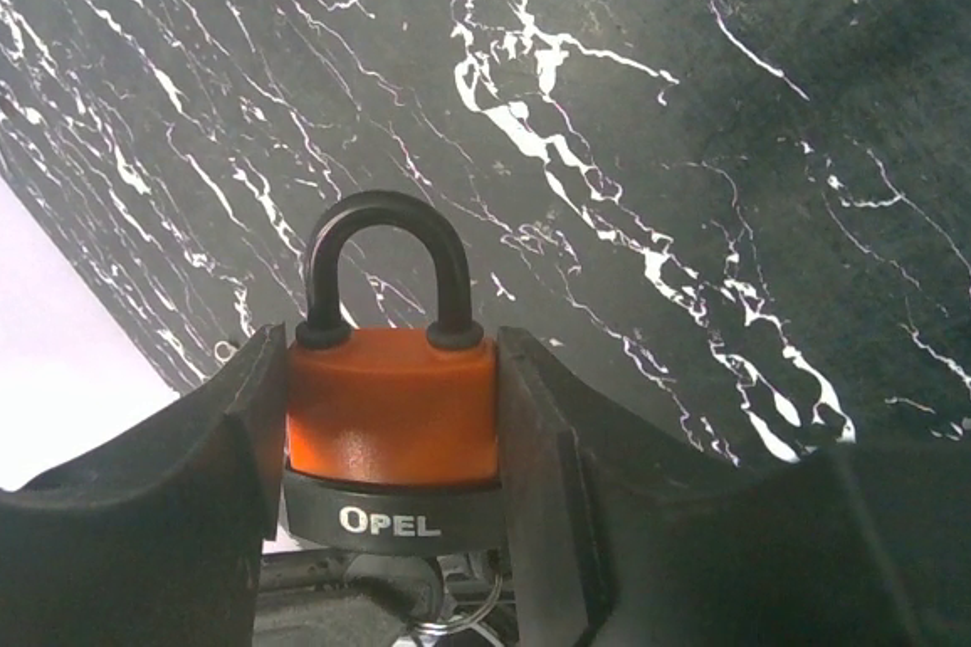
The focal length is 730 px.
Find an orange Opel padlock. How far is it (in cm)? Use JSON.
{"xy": [390, 424], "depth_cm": 13.9}
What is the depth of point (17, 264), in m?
0.782
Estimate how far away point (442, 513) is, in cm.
14.3
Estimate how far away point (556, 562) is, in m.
0.091
